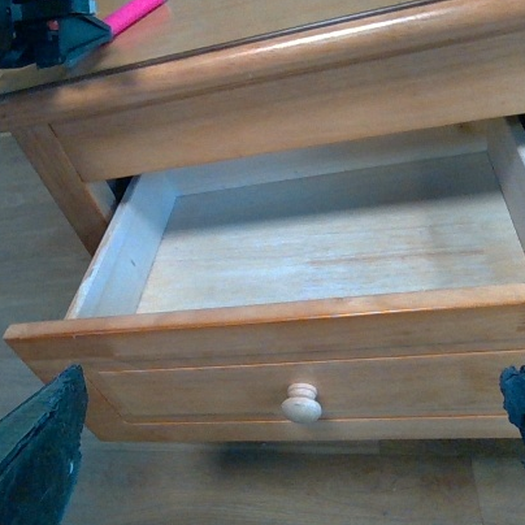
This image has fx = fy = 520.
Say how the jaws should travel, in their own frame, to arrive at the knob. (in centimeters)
2.5 cm right, 16.7 cm down, 16.0 cm forward.
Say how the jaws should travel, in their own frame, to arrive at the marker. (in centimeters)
10.9 cm left, 3.8 cm up, 42.1 cm forward.
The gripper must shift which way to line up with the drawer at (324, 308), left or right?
Right.
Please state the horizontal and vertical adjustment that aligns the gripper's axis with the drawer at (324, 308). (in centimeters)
3.3 cm right, 9.2 cm down.
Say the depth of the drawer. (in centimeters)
About 28.0 cm.
